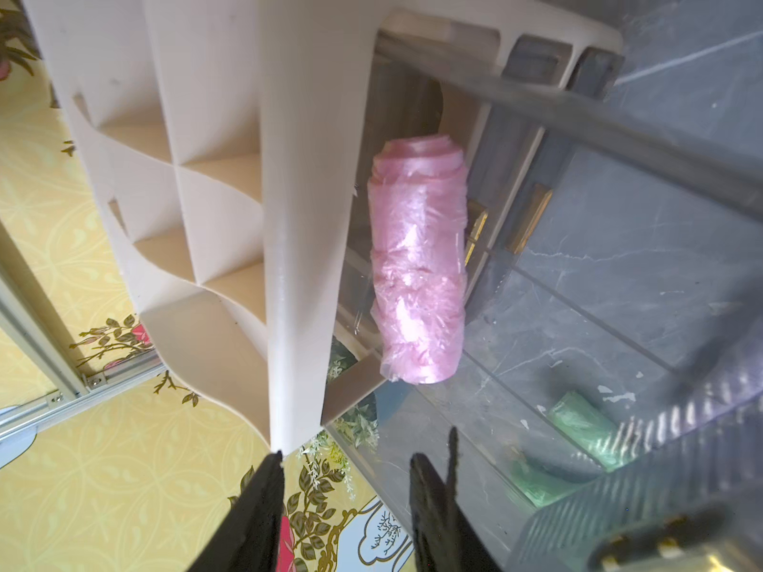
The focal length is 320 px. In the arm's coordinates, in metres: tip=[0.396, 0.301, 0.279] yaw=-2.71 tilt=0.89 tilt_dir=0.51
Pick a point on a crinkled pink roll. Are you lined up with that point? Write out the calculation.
Crinkled pink roll: pixel (417, 258)
Going straight down, the gripper lands at: (618, 242)
Offset right in the picture ~ -0.029 m
Offset up in the picture ~ 0.035 m (measured parallel to the ground, though from here the point appears below the landing spot)
Picture right, in the arm's axes = (cos(yaw), sin(yaw)) = (cos(-2.71), sin(-2.71)) = (-0.908, -0.418)
Picture up, in the arm's axes = (-sin(yaw), cos(yaw)) = (0.418, -0.908)
Move = offset right * picture right + offset up * picture up = -0.029 * (-0.908, -0.418) + 0.035 * (0.418, -0.908) = (0.041, -0.020) m
Goal = tip + move = (0.396, 0.301) + (0.041, -0.020) = (0.437, 0.281) m
Distance to move = sqrt(0.041**2 + (-0.020)**2) = 0.046 m
Lined up (within 0.02 m)? 0.046 >= 0.02, so no
